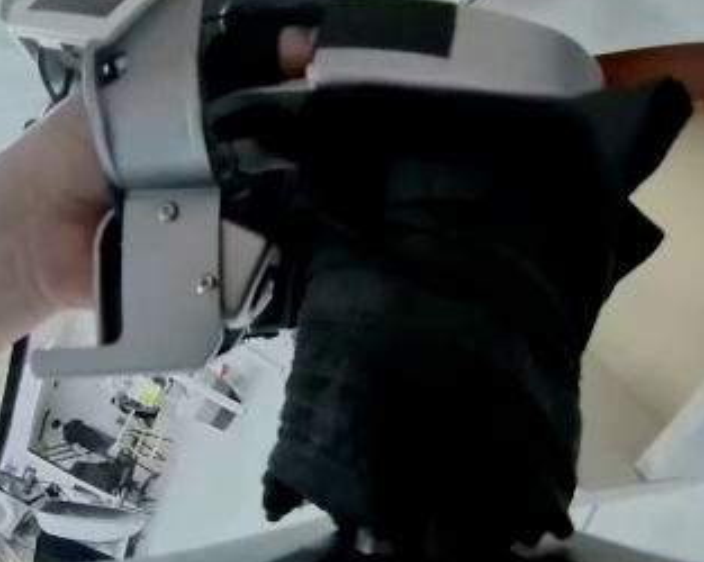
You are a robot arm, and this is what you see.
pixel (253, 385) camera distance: 2.60 m
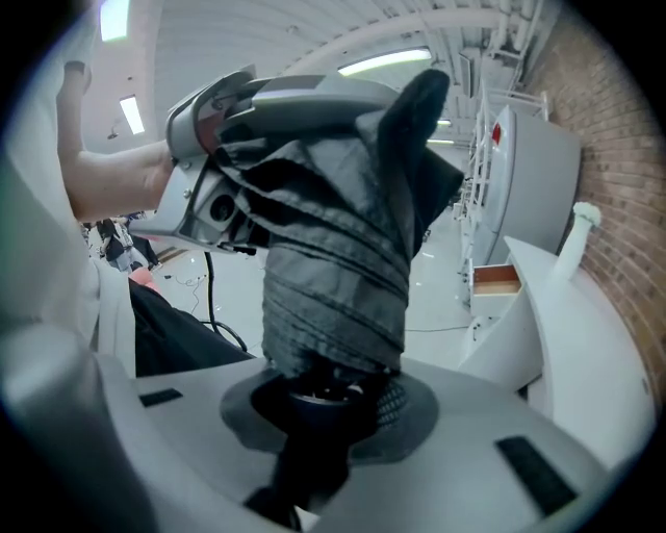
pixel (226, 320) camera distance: 1.24 m
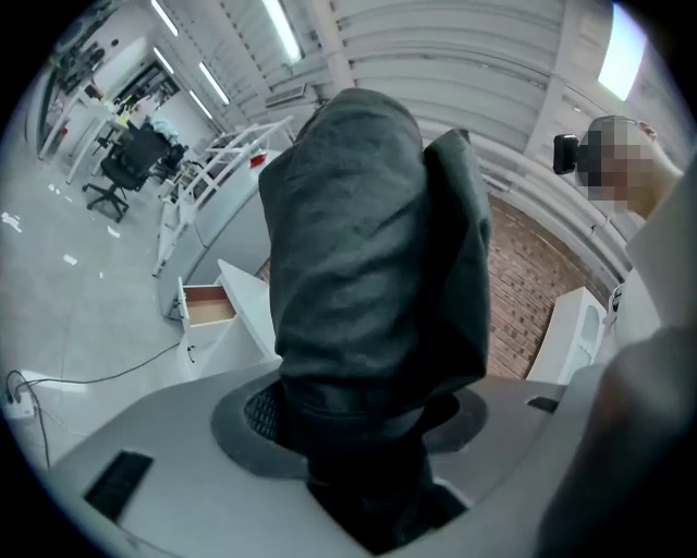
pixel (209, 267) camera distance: 0.97 m
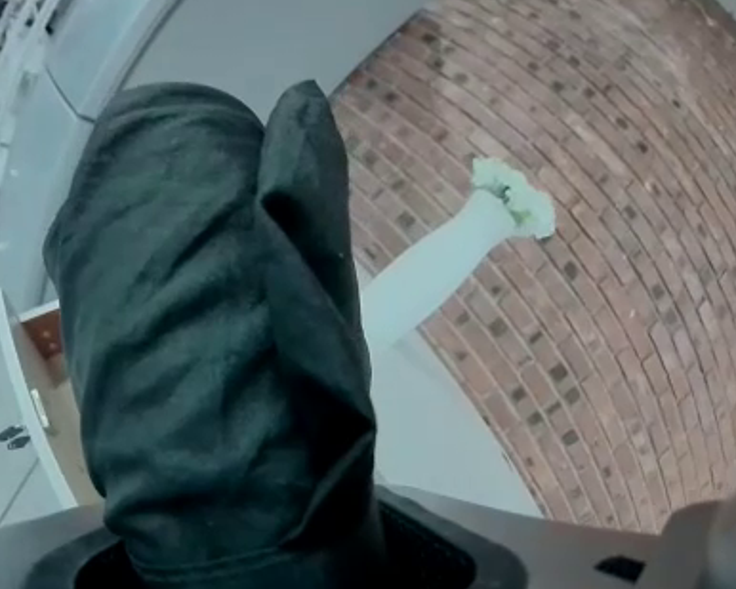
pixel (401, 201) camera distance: 0.81 m
